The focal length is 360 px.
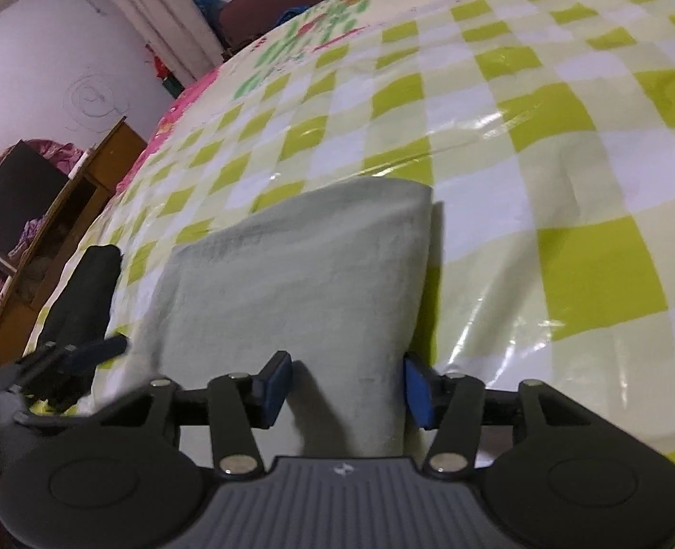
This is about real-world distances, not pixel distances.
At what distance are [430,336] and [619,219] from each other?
0.107 m

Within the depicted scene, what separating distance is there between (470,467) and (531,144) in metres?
0.183

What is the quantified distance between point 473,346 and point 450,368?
1.3 centimetres

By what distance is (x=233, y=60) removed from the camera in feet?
3.491

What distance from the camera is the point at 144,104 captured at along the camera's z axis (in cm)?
200.8

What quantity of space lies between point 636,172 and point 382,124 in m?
0.203

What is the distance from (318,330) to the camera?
0.148 metres

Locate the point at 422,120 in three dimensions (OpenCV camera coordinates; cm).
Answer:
(6.5, -11.8, 25.0)

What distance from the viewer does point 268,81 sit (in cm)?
57.3

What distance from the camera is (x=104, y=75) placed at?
1718 millimetres

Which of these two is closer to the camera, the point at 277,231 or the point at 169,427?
the point at 169,427

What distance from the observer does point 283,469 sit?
55 mm

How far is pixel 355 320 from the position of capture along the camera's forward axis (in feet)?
0.458

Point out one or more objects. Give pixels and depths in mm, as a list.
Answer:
- black garment (84, 298): 410 mm
- wooden cabinet (61, 221): 1232 mm
- pants (299, 279): 167 mm

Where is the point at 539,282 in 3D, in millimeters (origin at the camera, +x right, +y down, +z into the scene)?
(88, 3, 137)

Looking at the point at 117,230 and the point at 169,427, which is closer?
the point at 169,427

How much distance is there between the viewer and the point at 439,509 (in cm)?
4.5
